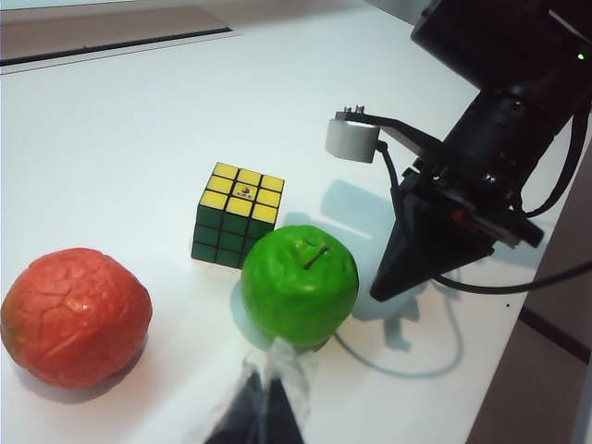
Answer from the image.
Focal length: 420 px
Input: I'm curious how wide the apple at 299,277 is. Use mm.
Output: 76 mm
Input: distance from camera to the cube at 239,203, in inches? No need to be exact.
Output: 12 in
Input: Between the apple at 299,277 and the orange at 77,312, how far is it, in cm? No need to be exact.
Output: 12 cm
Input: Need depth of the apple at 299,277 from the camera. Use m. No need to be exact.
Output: 0.25 m
